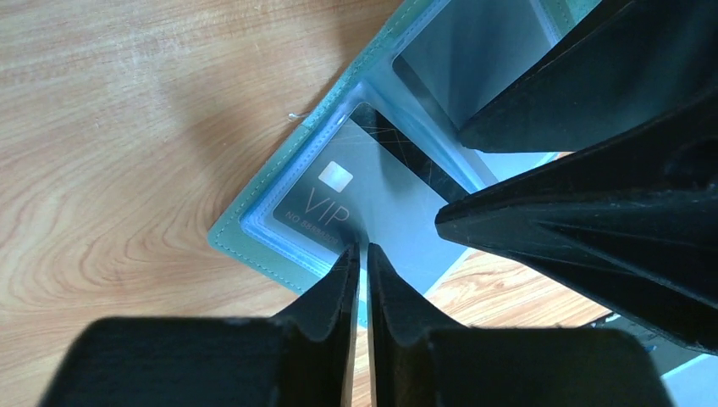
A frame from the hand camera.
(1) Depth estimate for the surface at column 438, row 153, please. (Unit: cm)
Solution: Approximately 14.6 centimetres
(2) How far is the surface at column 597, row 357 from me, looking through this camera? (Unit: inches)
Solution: Approximately 1.2 inches
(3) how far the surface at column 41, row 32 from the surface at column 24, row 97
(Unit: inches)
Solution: Approximately 0.8 inches
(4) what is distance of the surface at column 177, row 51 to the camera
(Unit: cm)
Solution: Approximately 11.0 centimetres
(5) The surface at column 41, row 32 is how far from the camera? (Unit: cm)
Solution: Approximately 9.8 centimetres
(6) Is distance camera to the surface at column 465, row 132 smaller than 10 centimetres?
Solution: Nope
